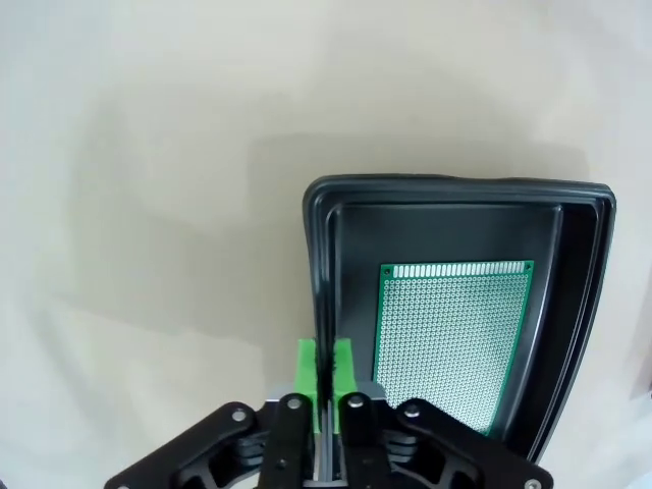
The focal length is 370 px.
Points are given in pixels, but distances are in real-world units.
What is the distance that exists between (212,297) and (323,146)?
8.2 centimetres

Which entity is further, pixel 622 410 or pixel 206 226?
pixel 622 410

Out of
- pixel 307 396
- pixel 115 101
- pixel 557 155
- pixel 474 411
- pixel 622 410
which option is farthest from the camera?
pixel 622 410

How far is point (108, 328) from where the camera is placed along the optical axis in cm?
16.0

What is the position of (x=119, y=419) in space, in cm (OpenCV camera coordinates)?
(-12.3, 10.1, 17.8)

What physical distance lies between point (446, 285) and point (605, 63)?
152mm

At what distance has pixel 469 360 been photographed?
0.178m

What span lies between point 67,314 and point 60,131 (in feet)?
0.303

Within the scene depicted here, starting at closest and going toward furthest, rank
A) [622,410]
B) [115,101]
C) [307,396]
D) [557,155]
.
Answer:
[307,396] → [115,101] → [557,155] → [622,410]

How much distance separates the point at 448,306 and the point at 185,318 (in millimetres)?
124

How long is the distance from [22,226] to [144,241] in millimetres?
75

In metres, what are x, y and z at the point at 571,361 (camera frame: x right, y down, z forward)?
(0.128, 0.058, 0.155)

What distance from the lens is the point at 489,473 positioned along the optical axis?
0.240ft

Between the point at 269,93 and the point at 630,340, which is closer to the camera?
the point at 269,93

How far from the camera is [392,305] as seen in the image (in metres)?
0.165

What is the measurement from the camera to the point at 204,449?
0.082 metres

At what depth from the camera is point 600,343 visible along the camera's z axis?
0.189 metres

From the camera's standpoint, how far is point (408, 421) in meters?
0.095

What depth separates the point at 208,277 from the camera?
156 millimetres

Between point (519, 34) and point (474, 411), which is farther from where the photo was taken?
point (474, 411)

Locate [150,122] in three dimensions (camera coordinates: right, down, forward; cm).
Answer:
(-7.3, -5.2, 13.4)

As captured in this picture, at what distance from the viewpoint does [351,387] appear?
0.373ft

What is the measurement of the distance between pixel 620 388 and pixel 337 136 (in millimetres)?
286
